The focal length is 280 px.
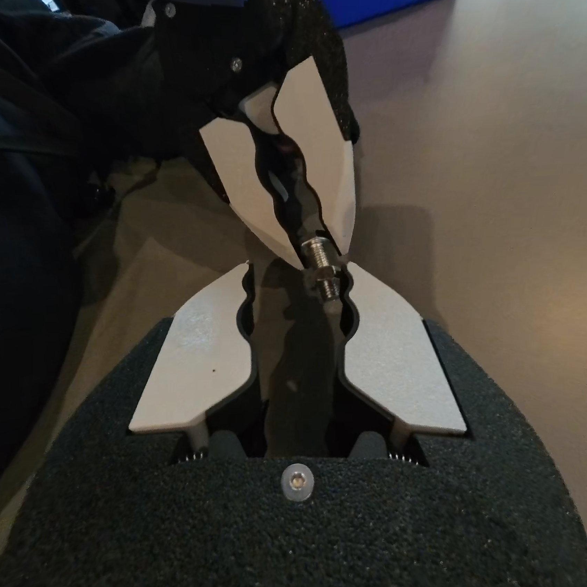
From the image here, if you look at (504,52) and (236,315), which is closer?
(236,315)

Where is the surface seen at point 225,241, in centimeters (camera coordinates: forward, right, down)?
(20.6, -5.0, -3.9)

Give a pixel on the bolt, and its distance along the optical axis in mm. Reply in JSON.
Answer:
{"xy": [316, 254], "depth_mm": 142}

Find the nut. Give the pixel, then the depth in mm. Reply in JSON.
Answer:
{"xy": [319, 276], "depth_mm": 139}

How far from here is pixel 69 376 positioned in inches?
7.25

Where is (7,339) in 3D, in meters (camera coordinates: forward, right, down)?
(0.156, -0.157, 0.025)

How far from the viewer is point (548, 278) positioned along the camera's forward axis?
148mm

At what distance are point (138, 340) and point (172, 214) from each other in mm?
105

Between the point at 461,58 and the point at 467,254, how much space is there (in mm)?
200

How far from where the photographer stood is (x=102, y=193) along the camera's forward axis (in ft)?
0.779

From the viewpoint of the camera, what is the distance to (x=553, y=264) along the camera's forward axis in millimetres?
150

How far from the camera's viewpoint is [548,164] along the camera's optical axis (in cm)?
17.6

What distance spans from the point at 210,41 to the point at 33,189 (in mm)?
153

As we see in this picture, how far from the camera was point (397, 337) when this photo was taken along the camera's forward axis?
0.272 feet

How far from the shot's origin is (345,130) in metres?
0.131

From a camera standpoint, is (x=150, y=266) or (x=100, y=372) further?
(x=150, y=266)

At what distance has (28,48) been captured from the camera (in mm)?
220

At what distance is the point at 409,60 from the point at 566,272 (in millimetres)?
229

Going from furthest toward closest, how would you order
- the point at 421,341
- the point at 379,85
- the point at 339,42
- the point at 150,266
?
the point at 379,85 > the point at 150,266 > the point at 339,42 > the point at 421,341
